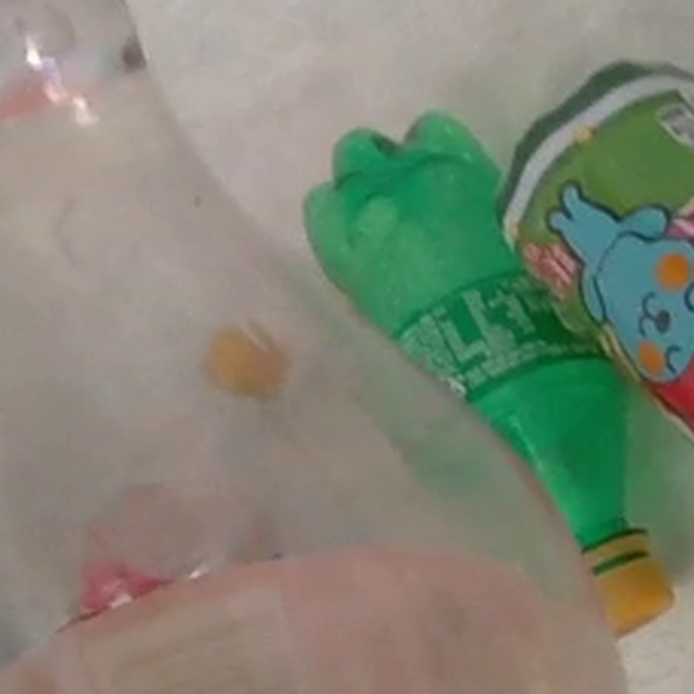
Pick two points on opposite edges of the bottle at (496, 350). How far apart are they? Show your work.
Physical span ≈ 16.3 cm
Opposite edges: (351, 131), (668, 607)
Apparent span = sqrt((668 - 351)^2 + (607 - 131)^2) = 572 px
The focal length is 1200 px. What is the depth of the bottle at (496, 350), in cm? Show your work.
Distance from the camera = focal length * physical span / apparent span = 1200 * 16.3 / 572 = 34.2 cm
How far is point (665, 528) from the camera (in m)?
0.334
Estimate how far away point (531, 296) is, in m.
0.320
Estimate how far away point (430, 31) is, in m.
0.422
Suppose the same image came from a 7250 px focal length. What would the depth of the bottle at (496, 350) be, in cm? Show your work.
Distance from the camera = focal length * physical span / apparent span = 7250 * 16.3 / 572 = 206.6 cm
